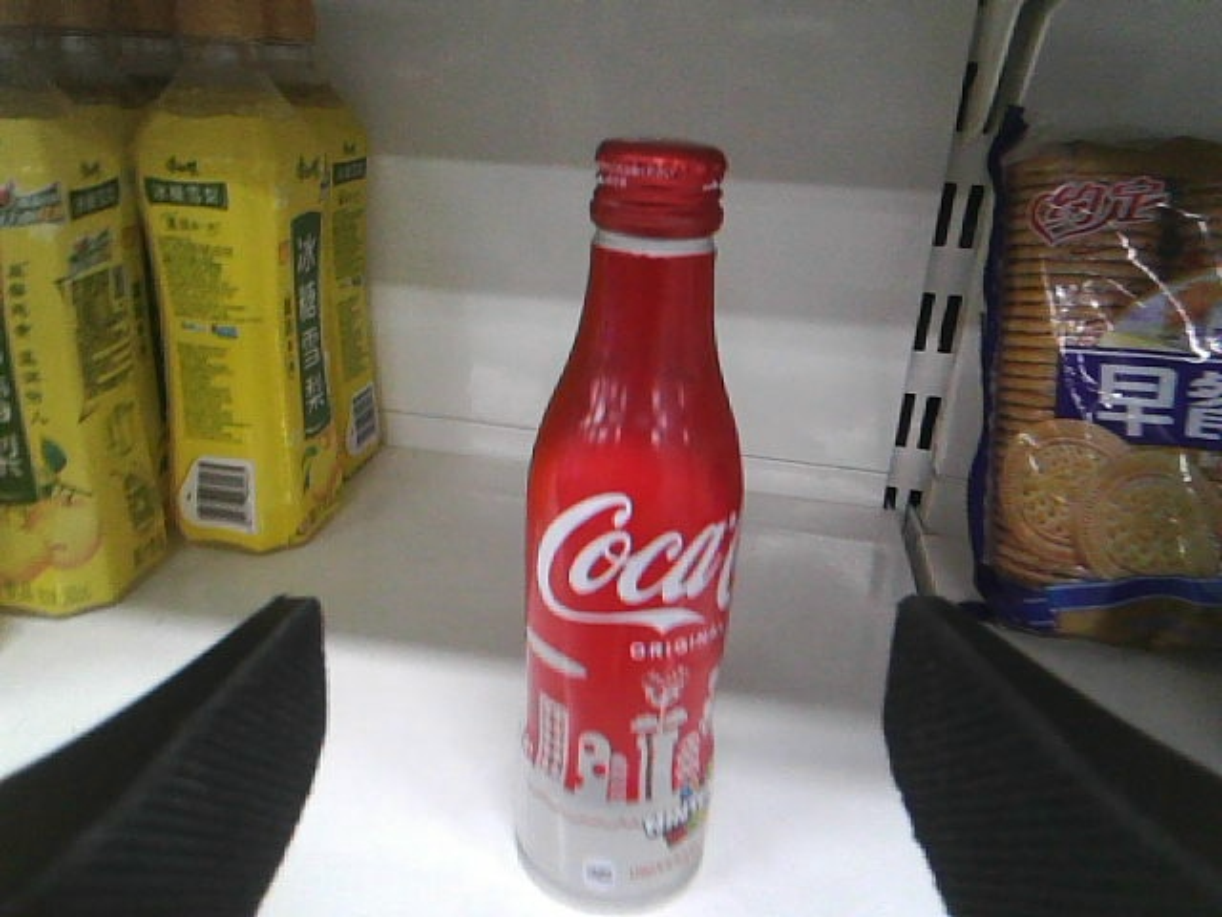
the yellow label at [231, 182] longest dimension:
169 millimetres
camera-to-yellow label at [231, 182] distance:
344 millimetres
